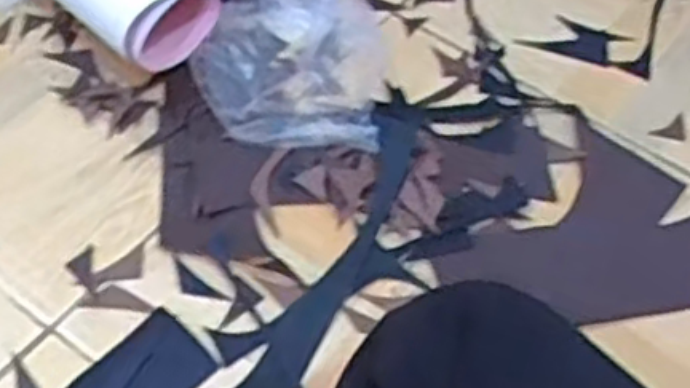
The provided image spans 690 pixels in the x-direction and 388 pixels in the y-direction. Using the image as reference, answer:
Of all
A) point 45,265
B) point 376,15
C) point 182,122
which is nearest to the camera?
point 45,265

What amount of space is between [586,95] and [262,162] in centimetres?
27.0

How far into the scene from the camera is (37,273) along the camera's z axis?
651 millimetres

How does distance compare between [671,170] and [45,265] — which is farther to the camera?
[671,170]

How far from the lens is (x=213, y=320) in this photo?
0.64 m

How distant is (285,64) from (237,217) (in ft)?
0.54

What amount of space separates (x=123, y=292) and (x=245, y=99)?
177mm

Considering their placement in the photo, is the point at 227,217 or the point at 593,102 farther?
the point at 593,102

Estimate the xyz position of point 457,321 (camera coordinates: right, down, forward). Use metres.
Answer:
(0.056, 0.064, 0.497)

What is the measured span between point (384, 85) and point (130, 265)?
250 millimetres

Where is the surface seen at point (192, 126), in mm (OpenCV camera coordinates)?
(-115, -50, 726)

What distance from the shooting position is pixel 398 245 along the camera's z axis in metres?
0.68

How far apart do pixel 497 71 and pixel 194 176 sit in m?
0.26

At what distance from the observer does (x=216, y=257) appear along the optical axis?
0.67 metres

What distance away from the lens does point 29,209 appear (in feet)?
2.24

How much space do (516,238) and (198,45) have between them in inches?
10.98

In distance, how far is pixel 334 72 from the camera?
2.506 ft

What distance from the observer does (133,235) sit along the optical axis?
26.43 inches

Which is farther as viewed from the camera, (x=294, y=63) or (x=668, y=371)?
(x=294, y=63)

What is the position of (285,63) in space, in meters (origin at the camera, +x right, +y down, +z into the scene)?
(-0.049, -0.107, 0.791)

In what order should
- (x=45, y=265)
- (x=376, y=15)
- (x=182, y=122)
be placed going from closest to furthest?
(x=45, y=265) < (x=182, y=122) < (x=376, y=15)

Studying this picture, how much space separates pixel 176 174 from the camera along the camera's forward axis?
0.70 m

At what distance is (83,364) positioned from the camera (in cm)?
61.3
